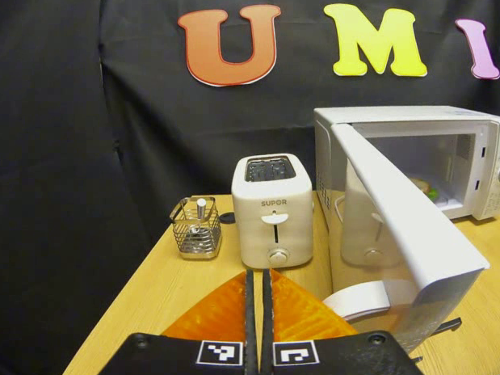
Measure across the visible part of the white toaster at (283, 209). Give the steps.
Physical size ≈ 11.3 cm
Edges: (234, 216), (314, 206)
Size in pixels = √((314 − 234)² + (216 − 206)²) = 81 px
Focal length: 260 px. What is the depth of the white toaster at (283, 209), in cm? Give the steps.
Depth = focal length × physical size ÷ size in pixels = 260 × 11.3 ÷ 81 = 36.3 cm
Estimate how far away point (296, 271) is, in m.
0.373
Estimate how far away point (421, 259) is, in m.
0.088
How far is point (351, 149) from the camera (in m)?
0.241
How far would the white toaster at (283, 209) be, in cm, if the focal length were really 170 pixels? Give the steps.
Depth = focal length × physical size ÷ size in pixels = 170 × 11.3 ÷ 81 = 23.7 cm
